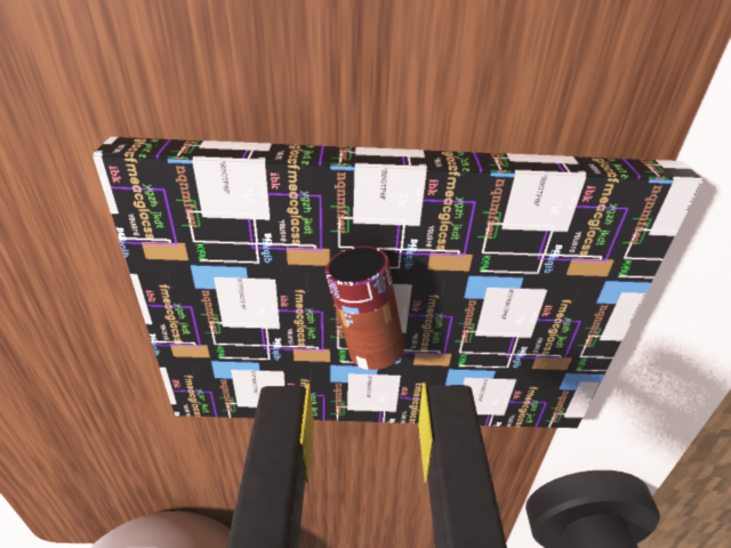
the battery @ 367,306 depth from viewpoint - 0.20 m
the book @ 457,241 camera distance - 0.21 m
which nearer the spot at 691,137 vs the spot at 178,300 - The spot at 691,137
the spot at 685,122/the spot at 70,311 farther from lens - The spot at 70,311
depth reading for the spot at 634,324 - 0.26 m
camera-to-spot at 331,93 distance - 0.19 m
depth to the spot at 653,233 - 0.20 m
